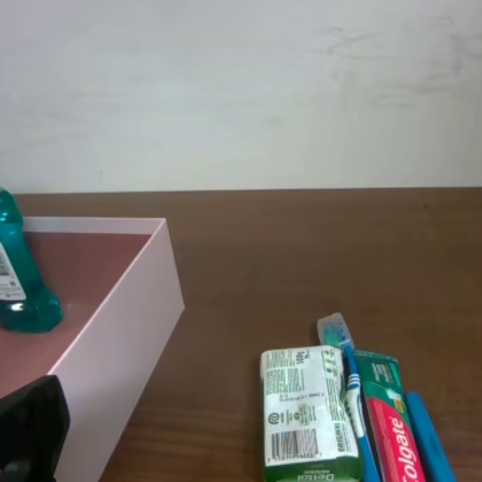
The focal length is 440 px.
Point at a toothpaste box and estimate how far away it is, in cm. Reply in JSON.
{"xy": [399, 459], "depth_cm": 24.1}
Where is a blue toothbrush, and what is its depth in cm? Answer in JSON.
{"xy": [334, 332], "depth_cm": 34.5}
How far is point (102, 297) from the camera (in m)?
0.407
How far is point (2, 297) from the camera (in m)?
0.356
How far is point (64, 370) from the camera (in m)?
0.221
